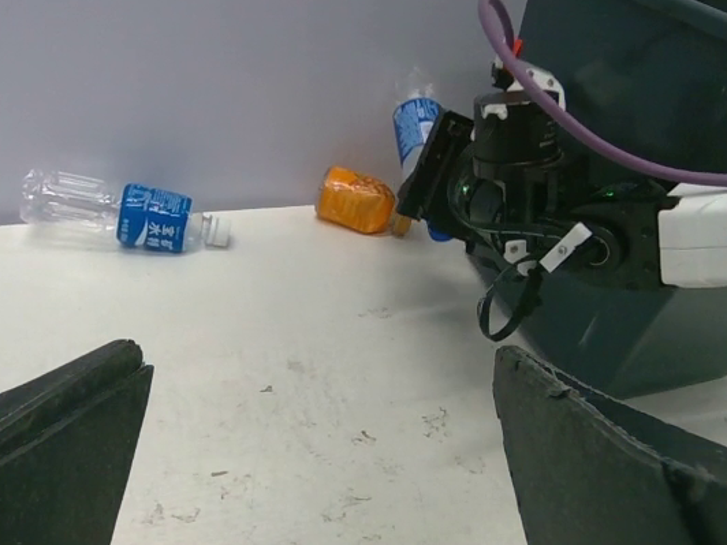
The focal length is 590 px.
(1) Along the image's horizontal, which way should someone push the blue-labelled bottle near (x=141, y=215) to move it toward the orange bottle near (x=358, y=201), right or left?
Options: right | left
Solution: right
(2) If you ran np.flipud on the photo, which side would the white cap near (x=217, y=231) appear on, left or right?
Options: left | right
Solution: left
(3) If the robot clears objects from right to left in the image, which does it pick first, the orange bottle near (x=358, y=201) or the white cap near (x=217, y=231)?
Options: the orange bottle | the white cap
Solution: the orange bottle
